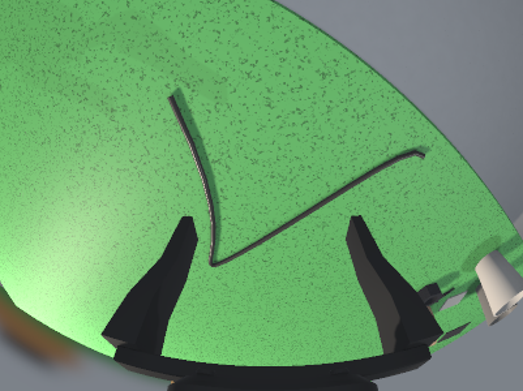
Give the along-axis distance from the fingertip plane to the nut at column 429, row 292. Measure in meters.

0.078 meters along the approach axis.

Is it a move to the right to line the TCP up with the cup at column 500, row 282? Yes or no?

Yes.

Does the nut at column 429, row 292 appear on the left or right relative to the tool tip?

It's right for the nut at column 429, row 292.

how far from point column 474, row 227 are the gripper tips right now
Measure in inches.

I'd put it at 11.4 inches.

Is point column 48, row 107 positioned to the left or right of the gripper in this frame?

Left, that's it.

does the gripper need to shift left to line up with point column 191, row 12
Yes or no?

Yes.

